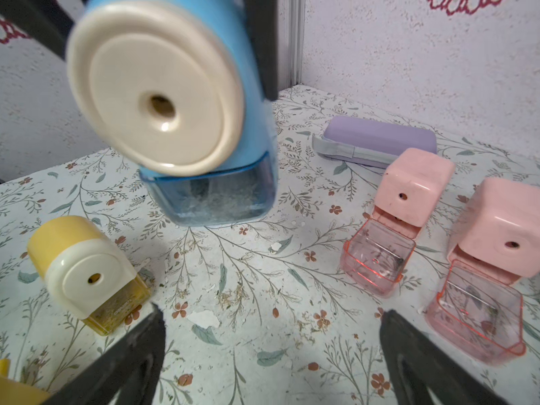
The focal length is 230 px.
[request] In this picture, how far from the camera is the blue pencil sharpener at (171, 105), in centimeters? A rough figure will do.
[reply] 7 centimeters
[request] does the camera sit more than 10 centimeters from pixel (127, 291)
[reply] yes
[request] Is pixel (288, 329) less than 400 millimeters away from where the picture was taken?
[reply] yes
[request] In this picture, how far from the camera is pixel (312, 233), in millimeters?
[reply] 277 millimeters
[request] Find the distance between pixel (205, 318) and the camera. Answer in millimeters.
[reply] 212 millimeters
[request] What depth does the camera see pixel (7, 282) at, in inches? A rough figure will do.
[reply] 10 inches
